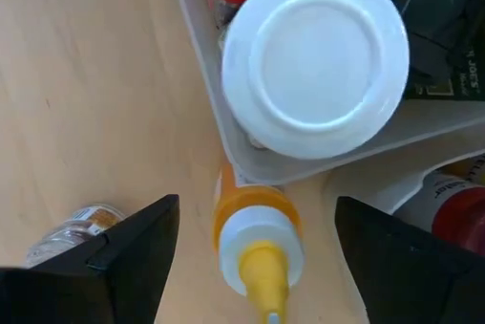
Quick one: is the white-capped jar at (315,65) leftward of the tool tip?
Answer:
No.
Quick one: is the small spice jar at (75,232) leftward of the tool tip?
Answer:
Yes.
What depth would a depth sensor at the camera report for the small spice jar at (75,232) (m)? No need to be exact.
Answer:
Around 0.15m.
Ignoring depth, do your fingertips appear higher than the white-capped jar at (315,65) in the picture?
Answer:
No.
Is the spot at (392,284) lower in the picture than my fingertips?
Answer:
Yes.
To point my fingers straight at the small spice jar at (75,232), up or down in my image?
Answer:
It's down.
